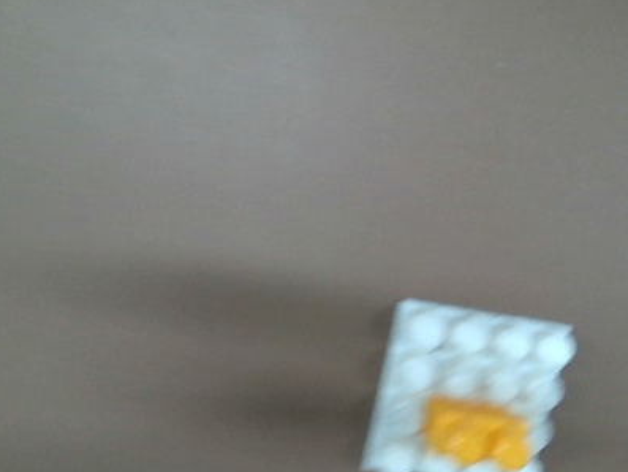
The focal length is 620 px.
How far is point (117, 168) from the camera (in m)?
0.397
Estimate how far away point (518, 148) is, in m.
0.425
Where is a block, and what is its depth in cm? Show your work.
Location: (483, 433)
Opposite edges: (422, 429), (529, 442)
Size in the image = √((529 - 422)² + (442 - 429)²) = 108 px
Physical size ≈ 7.3 cm
Depth = focal length · physical size / size in the image = 620 · 7.3 / 108 = 41.9 cm
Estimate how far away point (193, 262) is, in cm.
41.4
